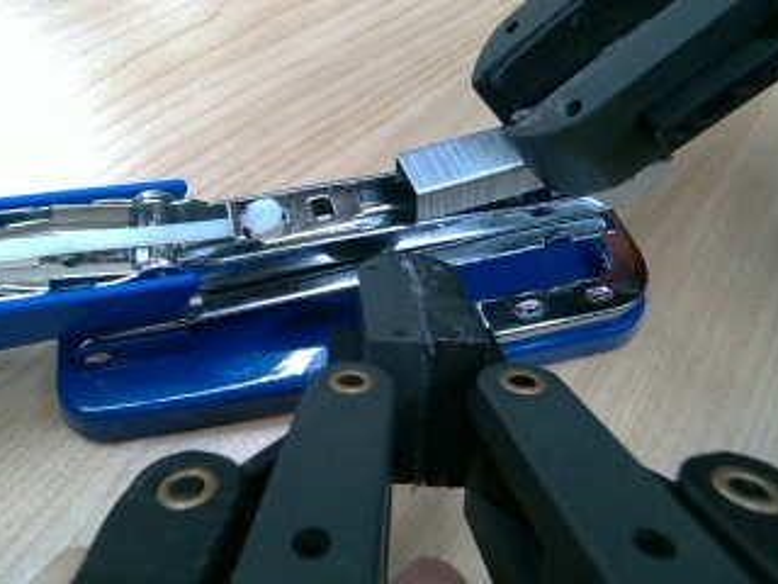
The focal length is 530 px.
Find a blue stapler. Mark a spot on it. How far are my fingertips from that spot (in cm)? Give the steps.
Where the fingertips would meet: pixel (395, 327), depth ≈ 11.4 cm
Blue stapler: pixel (188, 293), depth ≈ 9.3 cm
Forward = object depth − fingertip depth = 9.3 − 11.4 = -2.1 cm
Right of the fingertips ≈ -3.8 cm
Down from the fingertips ≈ -0.7 cm
Total distance = √(forward² + right² + down²) = √((-2.1)² + (-3.8)² + (-0.7)²) = 4.4 cm
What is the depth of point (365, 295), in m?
0.075
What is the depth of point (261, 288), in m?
0.103
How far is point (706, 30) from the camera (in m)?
0.075
